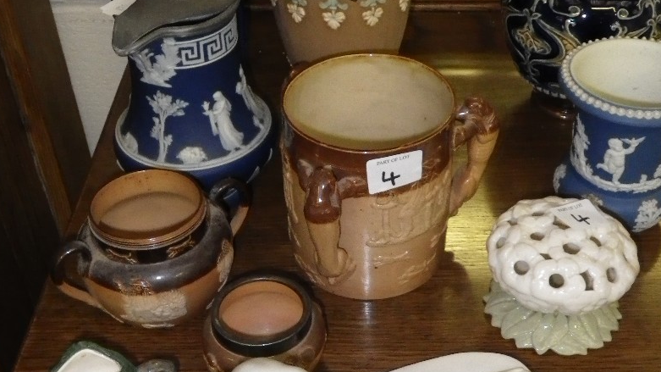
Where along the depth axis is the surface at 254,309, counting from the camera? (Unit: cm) approx. 94.9 cm
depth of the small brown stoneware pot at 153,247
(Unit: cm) approx. 94.7 cm
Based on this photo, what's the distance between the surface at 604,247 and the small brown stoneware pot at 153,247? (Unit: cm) approx. 30.9 cm
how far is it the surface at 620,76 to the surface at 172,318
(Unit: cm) approx. 38.7 cm
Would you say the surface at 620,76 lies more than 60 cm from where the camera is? yep
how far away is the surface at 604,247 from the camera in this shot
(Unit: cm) approx. 95.9 cm
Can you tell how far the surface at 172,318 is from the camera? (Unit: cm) approx. 97.9 cm
